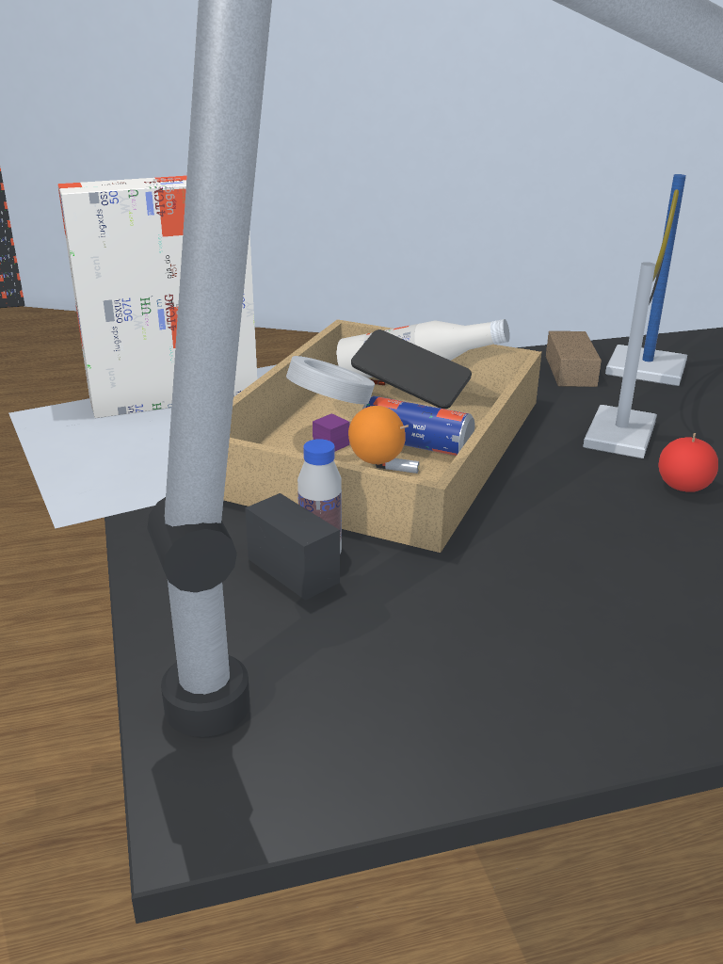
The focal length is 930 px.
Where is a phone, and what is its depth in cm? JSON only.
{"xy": [411, 369], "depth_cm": 116.5}
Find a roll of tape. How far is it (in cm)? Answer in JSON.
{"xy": [329, 381], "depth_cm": 107.8}
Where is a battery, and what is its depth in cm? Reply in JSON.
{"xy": [401, 465], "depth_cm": 109.0}
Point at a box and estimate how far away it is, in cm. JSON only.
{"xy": [572, 359], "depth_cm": 130.5}
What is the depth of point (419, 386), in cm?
115.0
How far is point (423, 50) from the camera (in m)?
3.119
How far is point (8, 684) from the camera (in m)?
1.920
